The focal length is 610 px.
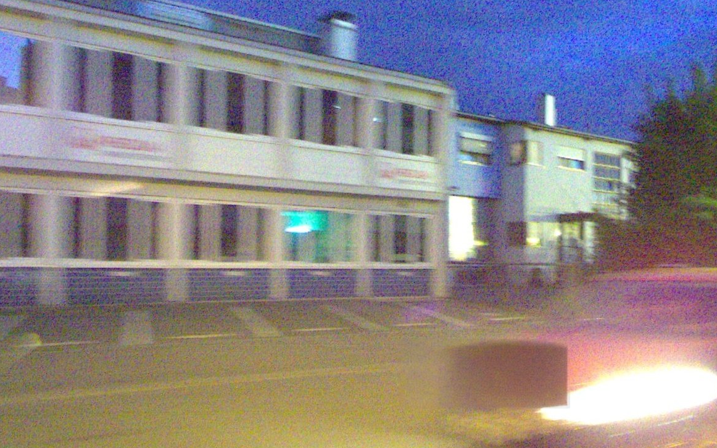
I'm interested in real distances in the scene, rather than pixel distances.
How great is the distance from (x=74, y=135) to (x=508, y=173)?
2587 centimetres

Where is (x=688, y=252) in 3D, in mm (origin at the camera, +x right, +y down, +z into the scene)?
(11283, 986, 22152)

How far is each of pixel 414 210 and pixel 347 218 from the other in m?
2.24

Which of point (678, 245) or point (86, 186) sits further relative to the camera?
point (678, 245)

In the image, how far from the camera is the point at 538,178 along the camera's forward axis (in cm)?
3429

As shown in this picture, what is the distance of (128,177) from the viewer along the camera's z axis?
47.6 feet

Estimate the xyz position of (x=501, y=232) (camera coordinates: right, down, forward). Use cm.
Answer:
(789, 49, 3488)

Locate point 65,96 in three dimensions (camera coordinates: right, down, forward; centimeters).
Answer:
(-667, -279, 1338)

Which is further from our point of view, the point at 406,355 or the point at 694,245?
the point at 694,245

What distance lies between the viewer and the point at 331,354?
10174 millimetres

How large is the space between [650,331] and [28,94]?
49.0ft

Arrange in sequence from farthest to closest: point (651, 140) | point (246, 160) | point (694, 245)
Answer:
point (651, 140)
point (694, 245)
point (246, 160)

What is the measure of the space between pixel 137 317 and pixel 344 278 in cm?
713

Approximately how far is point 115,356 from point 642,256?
20.3 meters

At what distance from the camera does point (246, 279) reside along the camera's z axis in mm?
16340

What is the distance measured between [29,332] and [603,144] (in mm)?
34769

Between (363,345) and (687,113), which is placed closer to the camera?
(363,345)

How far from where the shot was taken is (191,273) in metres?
15.4

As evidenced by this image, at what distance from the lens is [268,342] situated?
34.8ft

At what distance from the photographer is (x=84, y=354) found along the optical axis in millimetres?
8685

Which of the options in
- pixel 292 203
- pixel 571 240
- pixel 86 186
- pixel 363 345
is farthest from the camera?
pixel 571 240

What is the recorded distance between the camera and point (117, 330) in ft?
36.1

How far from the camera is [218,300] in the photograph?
1579 centimetres
